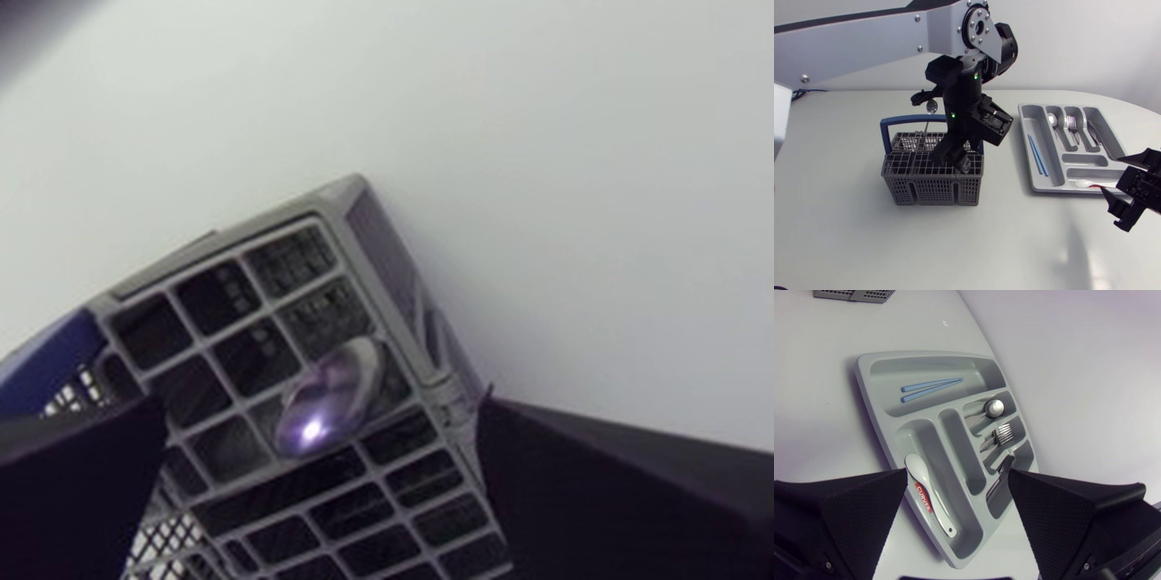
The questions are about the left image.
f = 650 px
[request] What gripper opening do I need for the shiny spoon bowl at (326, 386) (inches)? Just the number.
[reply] 0.7
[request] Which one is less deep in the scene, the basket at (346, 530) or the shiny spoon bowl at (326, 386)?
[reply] shiny spoon bowl
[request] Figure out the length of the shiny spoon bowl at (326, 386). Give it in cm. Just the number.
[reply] 3.0
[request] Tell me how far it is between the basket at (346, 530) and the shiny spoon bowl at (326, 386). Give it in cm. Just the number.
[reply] 5.2
